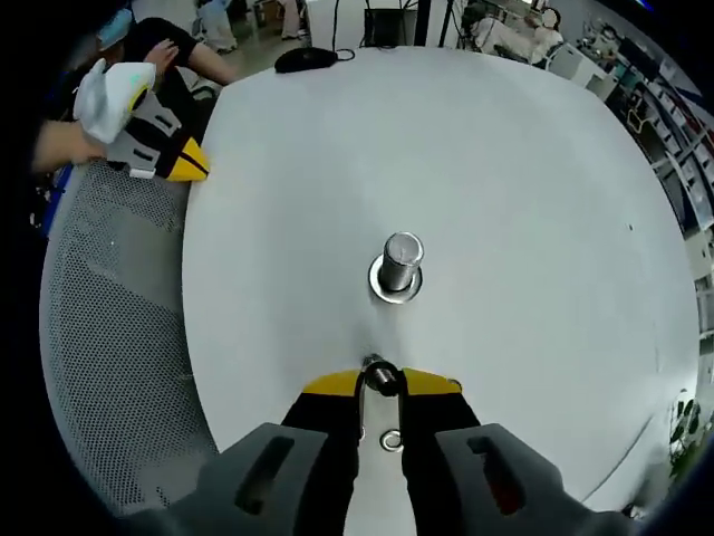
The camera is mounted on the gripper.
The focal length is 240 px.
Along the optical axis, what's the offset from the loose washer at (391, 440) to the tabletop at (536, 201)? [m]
0.061 m
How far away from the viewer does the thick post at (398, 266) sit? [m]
0.112 m
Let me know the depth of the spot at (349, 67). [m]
0.283 m
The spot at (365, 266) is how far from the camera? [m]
0.180 m
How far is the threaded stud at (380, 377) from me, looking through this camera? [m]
0.115 m
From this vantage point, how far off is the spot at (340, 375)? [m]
0.099 m
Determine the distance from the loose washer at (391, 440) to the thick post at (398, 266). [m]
0.130 m
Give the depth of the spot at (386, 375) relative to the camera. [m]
0.115 m
